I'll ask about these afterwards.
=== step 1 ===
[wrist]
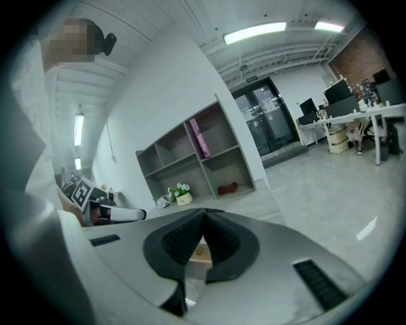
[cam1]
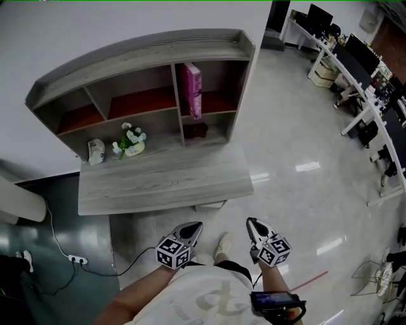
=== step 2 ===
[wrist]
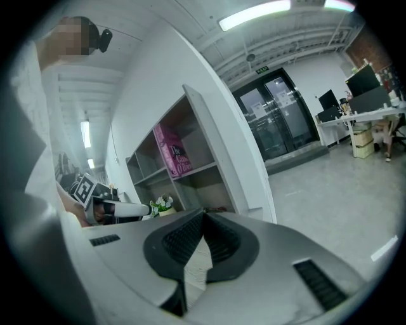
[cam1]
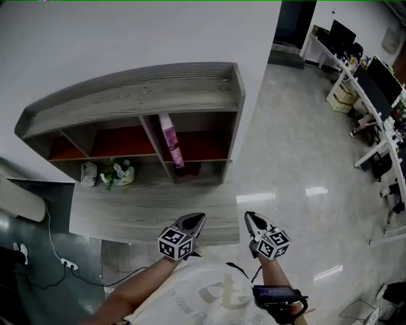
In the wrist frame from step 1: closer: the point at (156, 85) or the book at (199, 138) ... the book at (199, 138)
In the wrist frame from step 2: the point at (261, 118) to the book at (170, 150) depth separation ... 210 centimetres
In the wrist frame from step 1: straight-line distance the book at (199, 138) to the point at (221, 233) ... 50 centimetres
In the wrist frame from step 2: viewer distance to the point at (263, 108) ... 238 centimetres
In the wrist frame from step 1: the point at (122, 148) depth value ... 117 centimetres
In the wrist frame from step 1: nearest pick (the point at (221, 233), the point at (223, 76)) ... the point at (221, 233)
